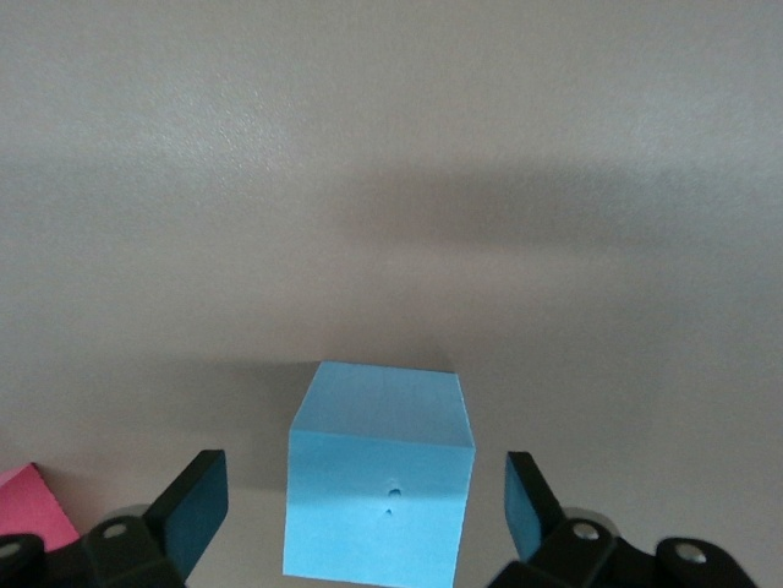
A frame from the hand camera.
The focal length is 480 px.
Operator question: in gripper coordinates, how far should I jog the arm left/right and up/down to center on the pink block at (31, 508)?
Left: 15.5 centimetres, then down: 3.7 centimetres

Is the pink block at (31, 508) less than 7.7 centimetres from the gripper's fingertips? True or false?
False

